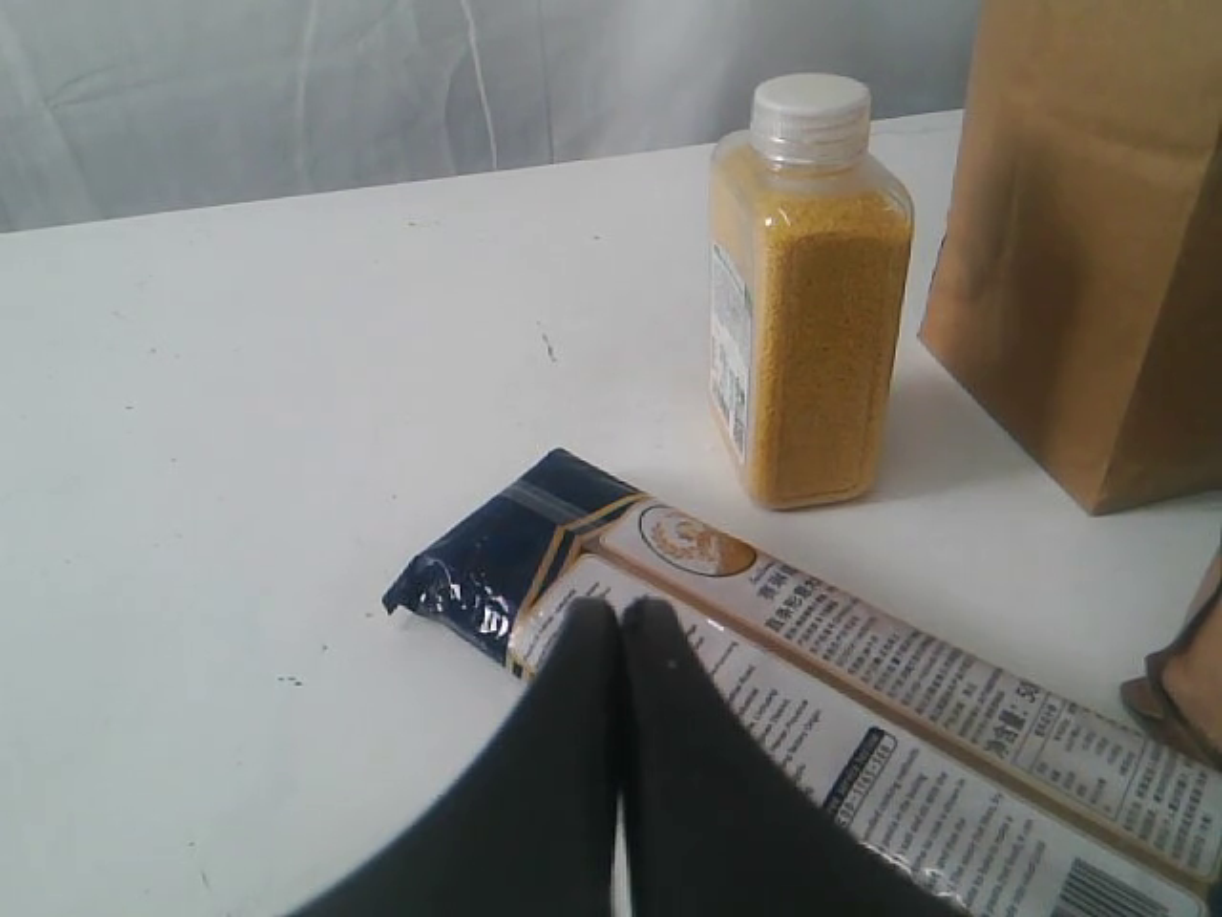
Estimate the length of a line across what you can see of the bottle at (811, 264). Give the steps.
Actual size ≈ 16.1 cm
Edges: (811, 73), (811, 507)
Apparent size = 507 − 73 = 434 px
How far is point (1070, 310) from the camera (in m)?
0.346
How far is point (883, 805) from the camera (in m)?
0.243
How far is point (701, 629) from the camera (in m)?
0.294
